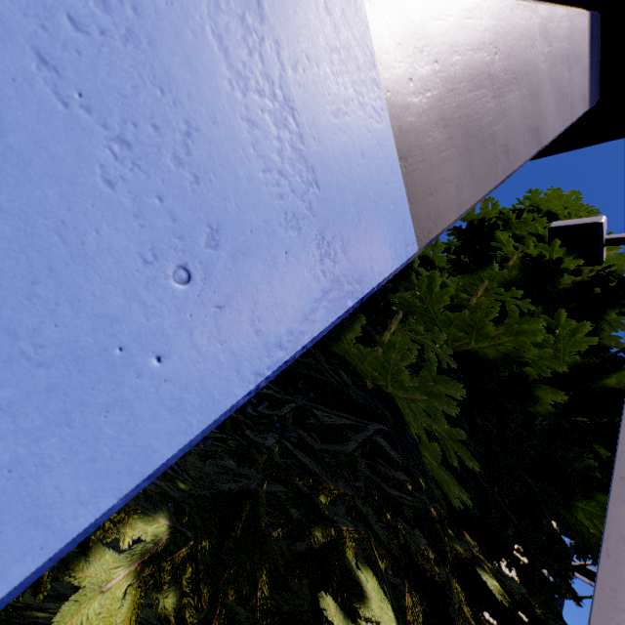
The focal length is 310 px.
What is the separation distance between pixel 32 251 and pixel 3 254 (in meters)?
0.03

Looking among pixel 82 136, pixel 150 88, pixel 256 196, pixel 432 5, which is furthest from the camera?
pixel 432 5

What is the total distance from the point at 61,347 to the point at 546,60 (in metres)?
3.46

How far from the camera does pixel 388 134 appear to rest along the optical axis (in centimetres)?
111

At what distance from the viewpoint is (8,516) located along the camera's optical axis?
1.67 ft

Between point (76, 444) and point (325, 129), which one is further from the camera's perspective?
point (325, 129)

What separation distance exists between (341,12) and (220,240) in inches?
31.8

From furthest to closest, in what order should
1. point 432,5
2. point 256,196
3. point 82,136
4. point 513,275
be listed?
point 513,275
point 432,5
point 256,196
point 82,136

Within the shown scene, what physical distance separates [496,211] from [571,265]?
401 centimetres

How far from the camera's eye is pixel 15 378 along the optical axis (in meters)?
0.50

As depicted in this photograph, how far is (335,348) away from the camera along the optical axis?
2.92 meters

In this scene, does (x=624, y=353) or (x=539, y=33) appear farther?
(x=624, y=353)

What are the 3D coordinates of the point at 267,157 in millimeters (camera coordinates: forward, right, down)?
(788, -115, -390)

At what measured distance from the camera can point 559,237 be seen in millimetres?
4918

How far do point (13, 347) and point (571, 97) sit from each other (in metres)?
4.42

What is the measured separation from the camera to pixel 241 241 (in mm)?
756

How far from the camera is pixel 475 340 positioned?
3.12 metres

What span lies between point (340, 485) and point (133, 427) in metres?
3.29

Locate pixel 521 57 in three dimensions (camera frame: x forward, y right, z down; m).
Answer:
(1.99, 1.33, -1.63)

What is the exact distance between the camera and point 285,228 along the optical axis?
0.84m

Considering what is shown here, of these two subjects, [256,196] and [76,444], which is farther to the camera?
[256,196]

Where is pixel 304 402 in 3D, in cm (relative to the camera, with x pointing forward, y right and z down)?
(514, -14, 148)

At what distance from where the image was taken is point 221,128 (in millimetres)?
703
